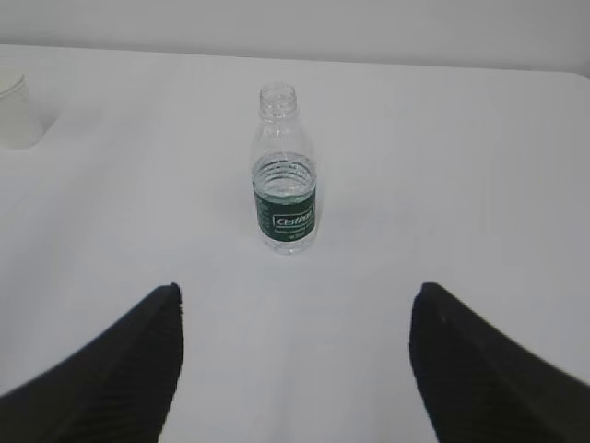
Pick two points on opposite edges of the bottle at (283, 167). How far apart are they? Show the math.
Real size ≈ 5.7 cm
Edge pixels: (250, 168), (315, 167)
Apparent size = sqrt((315 - 250)^2 + (168 - 167)^2) = 65 px
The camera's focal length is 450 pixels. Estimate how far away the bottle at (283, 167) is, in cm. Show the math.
Depth = focal length * real size / apparent size = 450 * 5.7 / 65 = 39.5 cm
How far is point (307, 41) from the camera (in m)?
0.711
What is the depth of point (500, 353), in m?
0.083
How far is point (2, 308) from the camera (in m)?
0.427
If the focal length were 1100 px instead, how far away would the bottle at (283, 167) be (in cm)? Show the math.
Depth = focal length * real size / apparent size = 1100 * 5.7 / 65 = 96.5 cm
